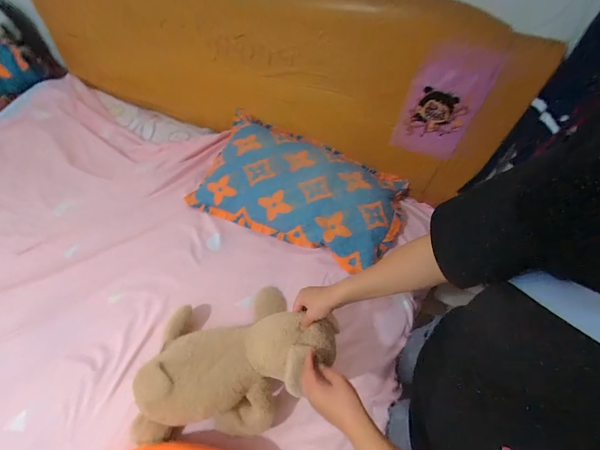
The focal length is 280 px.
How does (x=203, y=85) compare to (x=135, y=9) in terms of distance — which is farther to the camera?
(x=203, y=85)

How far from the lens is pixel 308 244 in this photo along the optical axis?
35.53 inches

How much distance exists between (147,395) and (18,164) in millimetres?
1100

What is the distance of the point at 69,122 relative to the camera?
1169 millimetres

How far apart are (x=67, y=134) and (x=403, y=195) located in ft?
4.496

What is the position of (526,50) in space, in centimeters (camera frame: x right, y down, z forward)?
(60.7, -46.7, 74.9)

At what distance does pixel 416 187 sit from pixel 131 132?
1.208m

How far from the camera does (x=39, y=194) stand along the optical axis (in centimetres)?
106.4

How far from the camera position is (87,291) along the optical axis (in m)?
0.798

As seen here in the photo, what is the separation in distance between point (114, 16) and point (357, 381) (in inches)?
59.78

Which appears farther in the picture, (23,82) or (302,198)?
(23,82)

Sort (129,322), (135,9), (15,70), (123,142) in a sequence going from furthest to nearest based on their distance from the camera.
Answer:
(15,70) > (123,142) > (135,9) > (129,322)

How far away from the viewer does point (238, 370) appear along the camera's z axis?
0.547 m

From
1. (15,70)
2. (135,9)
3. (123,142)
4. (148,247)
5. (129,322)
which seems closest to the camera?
(129,322)

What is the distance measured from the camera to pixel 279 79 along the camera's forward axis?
104.4cm

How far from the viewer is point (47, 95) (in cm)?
123.0

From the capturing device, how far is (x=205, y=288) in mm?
838

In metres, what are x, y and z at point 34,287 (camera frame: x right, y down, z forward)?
(-0.763, 0.180, 0.807)

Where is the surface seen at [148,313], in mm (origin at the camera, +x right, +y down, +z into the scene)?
(-429, 251, 794)

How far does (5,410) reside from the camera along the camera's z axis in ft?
2.179

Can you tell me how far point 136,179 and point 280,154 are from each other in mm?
596

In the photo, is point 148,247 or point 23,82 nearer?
point 148,247

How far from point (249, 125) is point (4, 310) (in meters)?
0.924
